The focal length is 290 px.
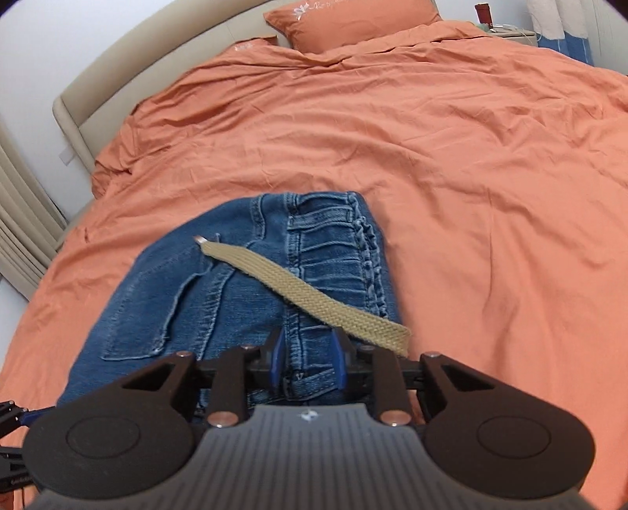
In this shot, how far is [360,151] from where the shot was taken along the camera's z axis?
0.34 m

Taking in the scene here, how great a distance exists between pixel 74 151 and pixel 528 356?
1.97m

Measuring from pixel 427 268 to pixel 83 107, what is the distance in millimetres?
1665

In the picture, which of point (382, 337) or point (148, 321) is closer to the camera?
point (382, 337)

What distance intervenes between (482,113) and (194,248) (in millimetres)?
384

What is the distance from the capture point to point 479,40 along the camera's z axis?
0.56 m

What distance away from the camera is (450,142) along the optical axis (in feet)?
0.96

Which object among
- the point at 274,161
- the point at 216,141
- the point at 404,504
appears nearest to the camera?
the point at 404,504

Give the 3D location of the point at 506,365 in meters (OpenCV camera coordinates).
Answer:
(0.110, 0.058, 0.131)

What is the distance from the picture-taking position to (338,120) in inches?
16.87

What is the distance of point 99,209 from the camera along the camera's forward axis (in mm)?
719

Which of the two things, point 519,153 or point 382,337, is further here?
point 519,153

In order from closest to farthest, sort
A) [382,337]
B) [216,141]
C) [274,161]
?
[382,337] → [274,161] → [216,141]

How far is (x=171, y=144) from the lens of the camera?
31.24 inches

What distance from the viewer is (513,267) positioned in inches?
6.72

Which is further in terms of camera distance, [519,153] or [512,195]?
[519,153]

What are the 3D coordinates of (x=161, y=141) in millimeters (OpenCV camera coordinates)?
(-492, -402, 814)

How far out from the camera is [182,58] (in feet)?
3.14

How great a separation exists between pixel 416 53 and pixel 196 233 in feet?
2.17

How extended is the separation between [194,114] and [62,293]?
66.4 centimetres

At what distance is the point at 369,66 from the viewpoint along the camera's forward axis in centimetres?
59.3

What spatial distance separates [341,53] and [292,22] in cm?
32.9

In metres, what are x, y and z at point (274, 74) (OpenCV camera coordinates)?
(-0.118, -0.601, 0.787)
